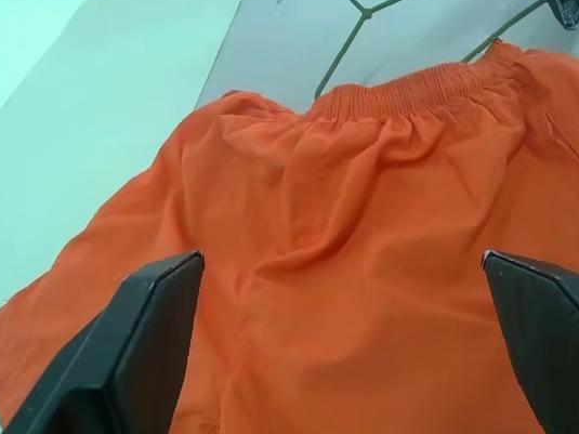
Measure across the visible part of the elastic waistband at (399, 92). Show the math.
Real size ≈ 15.2 cm
Edges: (304, 120), (515, 59)
Apparent size = √((515 - 304)² + (120 - 59)²) = 220 px
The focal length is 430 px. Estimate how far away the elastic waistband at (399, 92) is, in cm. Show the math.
Depth = focal length × real size / apparent size = 430 × 15.2 / 220 = 29.7 cm
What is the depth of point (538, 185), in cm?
25.1
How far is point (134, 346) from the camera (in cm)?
6.5
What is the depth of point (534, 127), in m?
0.267
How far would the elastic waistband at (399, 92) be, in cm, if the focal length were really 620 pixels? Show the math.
Depth = focal length × real size / apparent size = 620 × 15.2 / 220 = 42.8 cm
